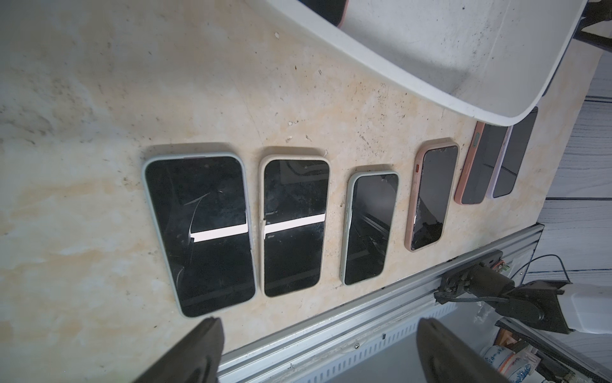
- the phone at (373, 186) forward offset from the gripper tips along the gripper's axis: 173 mm.
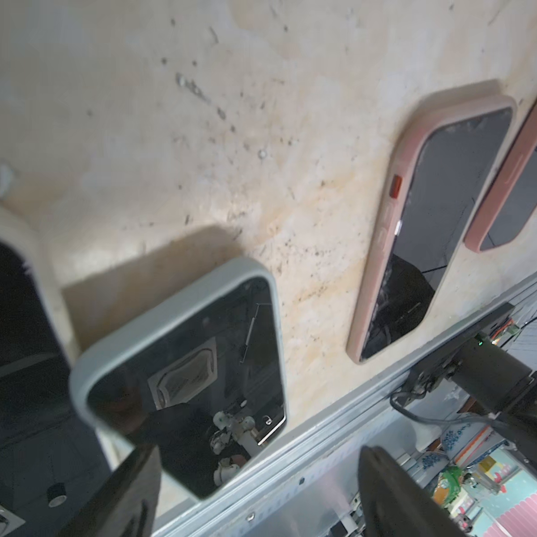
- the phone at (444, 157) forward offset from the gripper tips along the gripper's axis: 81 mm.
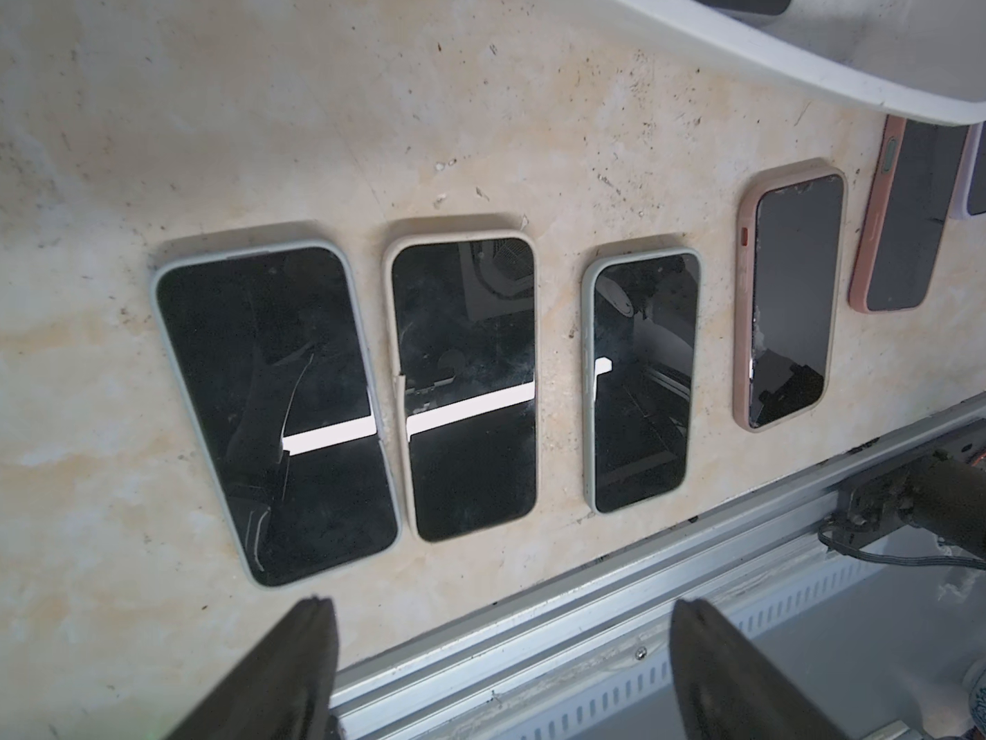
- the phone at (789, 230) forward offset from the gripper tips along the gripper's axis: 214 mm.
